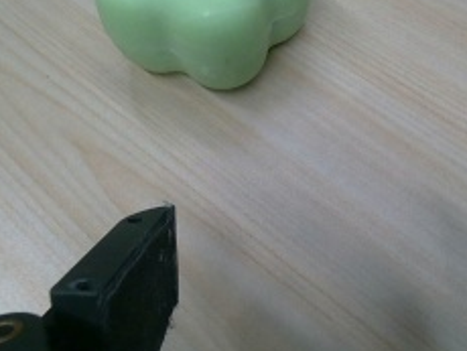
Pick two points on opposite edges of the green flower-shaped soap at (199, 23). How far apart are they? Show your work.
Physical size: about 6.1 cm
Opposite edges: (104, 23), (301, 23)
Size in the image = 301 - 104 = 197 px
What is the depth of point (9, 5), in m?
0.165
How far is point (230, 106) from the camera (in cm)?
14.8
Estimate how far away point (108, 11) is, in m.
0.124
